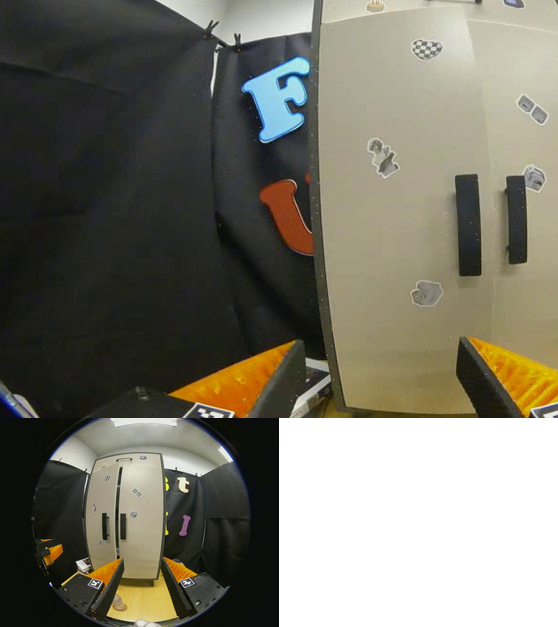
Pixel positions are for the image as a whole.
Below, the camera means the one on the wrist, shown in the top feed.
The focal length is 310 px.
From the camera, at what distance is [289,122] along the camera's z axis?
102.1cm

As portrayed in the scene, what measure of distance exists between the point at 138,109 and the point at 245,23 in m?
0.954

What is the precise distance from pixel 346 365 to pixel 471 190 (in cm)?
35.7

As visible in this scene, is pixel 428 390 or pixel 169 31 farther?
pixel 169 31

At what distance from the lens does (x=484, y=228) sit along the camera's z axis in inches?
12.49

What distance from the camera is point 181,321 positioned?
33.38 inches

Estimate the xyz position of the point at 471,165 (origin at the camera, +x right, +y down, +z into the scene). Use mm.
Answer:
(232, -63, 325)

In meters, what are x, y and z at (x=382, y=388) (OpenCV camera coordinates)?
(0.139, 0.334, 0.408)

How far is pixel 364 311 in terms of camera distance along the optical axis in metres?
0.407

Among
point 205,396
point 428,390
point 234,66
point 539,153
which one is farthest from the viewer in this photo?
point 234,66

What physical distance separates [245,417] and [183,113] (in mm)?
968

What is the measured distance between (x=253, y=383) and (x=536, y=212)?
42.4 centimetres

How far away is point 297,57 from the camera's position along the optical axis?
0.991m

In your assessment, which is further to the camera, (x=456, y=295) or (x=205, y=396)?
(x=456, y=295)

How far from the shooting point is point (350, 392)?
0.436 m

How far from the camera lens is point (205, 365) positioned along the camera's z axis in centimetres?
88.5

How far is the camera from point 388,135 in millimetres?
378

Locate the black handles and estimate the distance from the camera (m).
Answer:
[468, 224], 0.325 m
